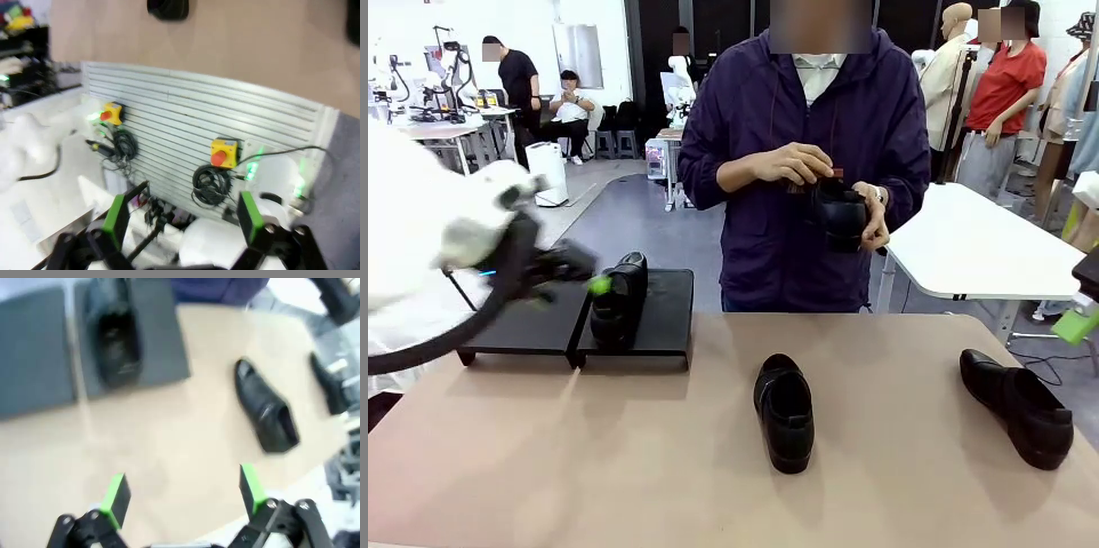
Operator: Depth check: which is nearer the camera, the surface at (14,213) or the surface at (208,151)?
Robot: I'd say the surface at (208,151).
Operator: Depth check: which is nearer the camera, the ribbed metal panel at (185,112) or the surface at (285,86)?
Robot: I'd say the surface at (285,86).
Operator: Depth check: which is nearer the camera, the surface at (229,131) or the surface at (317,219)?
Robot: I'd say the surface at (229,131).
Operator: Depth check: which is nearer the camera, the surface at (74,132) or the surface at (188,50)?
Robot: I'd say the surface at (188,50).
